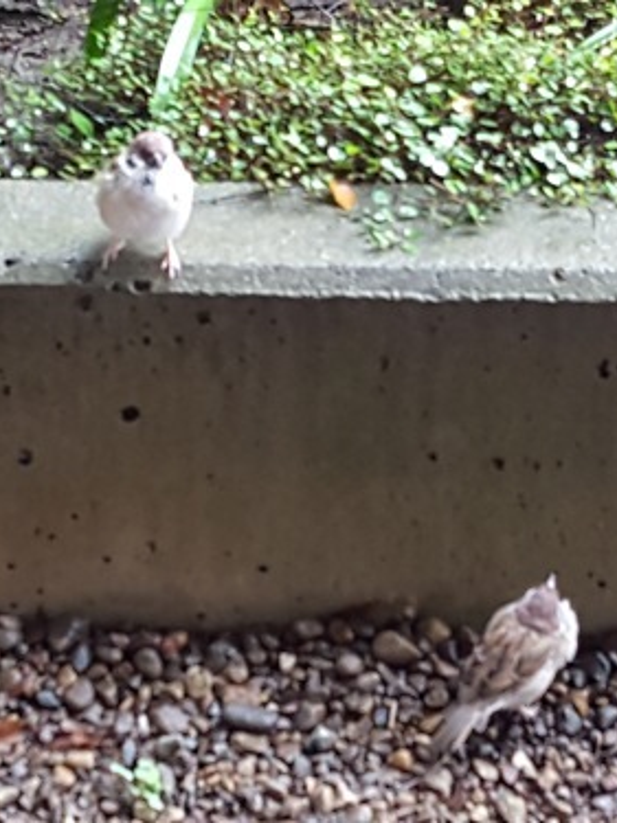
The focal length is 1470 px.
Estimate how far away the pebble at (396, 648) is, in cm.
241.6
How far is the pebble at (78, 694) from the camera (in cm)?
234.6
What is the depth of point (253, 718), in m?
2.314
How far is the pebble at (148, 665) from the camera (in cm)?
240.6
